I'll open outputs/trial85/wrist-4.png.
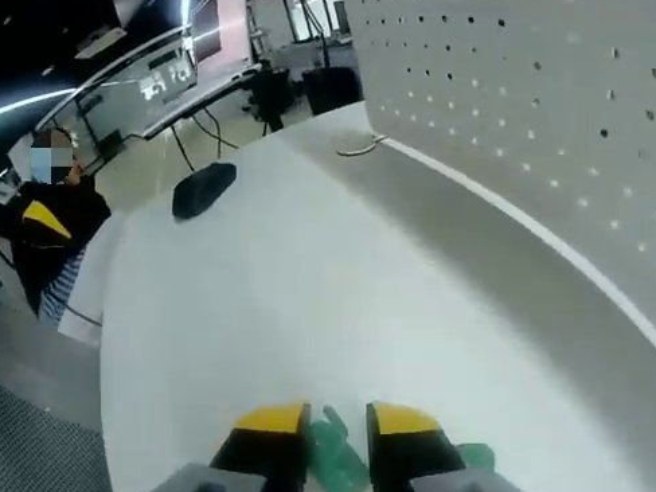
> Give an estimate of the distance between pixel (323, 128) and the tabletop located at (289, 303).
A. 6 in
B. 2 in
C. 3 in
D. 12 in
D
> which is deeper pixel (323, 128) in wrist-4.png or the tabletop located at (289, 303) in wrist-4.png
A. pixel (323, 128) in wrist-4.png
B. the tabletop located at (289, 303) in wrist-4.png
A
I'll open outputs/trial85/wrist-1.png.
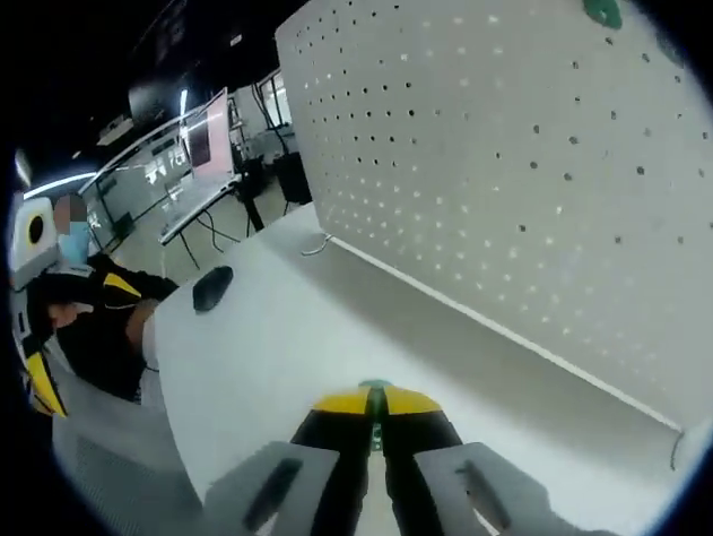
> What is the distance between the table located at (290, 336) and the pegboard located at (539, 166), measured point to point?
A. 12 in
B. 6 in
A
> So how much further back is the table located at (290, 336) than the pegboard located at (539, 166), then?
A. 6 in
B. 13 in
A
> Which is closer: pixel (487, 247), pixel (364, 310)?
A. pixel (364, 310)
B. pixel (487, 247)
B
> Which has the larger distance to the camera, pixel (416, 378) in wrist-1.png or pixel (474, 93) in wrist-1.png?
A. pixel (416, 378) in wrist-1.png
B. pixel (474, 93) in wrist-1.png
A
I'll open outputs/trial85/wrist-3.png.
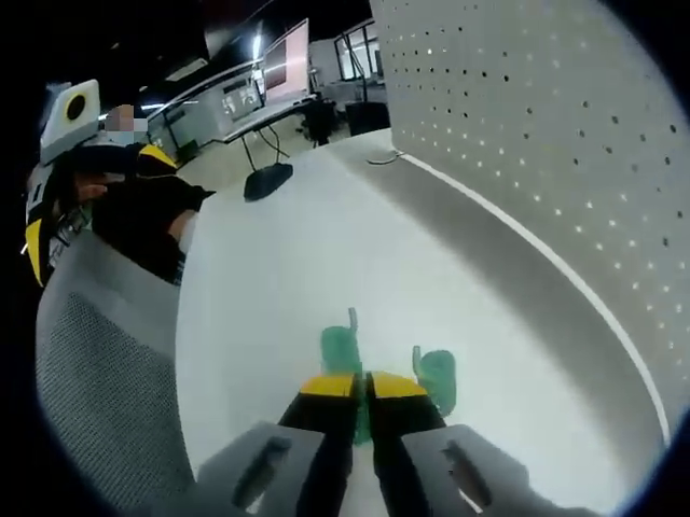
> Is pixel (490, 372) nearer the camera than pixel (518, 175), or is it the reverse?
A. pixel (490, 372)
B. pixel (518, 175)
A
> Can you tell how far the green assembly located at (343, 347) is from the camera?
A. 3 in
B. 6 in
B
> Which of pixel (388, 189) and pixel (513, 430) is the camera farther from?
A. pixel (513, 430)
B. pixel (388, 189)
B
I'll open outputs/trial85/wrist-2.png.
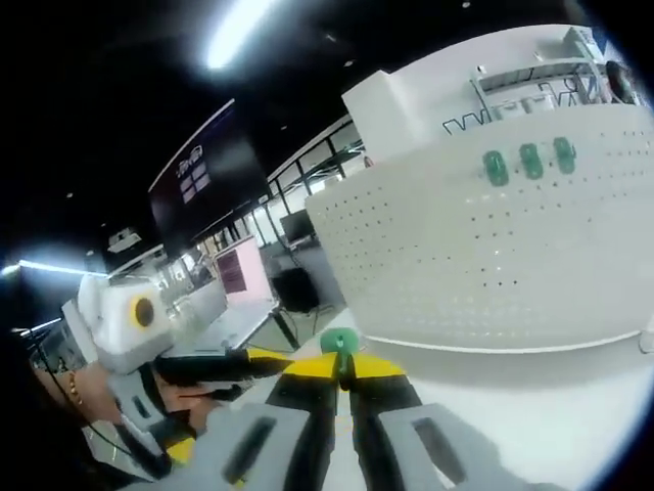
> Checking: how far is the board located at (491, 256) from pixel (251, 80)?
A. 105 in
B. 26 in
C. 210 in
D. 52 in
A
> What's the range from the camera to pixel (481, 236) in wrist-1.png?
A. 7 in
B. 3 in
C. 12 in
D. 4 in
A
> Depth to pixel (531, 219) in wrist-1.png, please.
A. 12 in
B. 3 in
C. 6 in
C
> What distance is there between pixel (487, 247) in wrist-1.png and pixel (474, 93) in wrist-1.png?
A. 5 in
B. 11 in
A
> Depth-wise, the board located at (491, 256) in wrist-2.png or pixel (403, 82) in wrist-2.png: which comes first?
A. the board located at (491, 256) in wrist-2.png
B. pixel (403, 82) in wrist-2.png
A
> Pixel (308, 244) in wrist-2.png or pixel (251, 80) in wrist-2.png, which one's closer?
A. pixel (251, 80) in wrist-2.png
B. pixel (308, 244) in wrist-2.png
A
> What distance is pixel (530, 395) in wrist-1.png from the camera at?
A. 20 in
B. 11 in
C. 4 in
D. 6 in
D
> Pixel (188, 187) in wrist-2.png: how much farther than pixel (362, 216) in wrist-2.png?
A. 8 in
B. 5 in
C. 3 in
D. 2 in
A
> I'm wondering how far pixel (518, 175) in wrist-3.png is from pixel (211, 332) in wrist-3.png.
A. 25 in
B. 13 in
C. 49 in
B
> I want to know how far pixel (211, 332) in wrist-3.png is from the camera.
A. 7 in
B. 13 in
A
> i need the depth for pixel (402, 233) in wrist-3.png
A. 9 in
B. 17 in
A
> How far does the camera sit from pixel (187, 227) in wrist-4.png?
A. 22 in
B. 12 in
B
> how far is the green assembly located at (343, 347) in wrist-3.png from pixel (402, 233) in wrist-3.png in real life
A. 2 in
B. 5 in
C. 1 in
B
